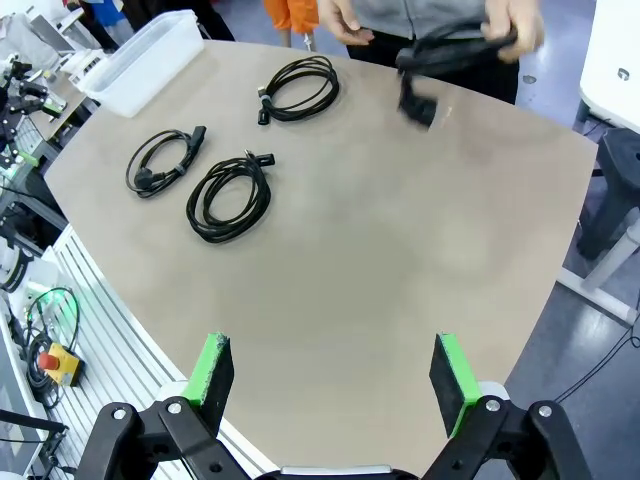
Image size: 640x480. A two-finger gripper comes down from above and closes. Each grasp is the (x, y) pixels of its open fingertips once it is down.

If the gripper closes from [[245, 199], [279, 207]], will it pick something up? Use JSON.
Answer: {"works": true}

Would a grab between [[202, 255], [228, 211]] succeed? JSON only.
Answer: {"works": true}

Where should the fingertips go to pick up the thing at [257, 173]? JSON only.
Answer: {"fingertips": [[191, 235], [217, 211]]}

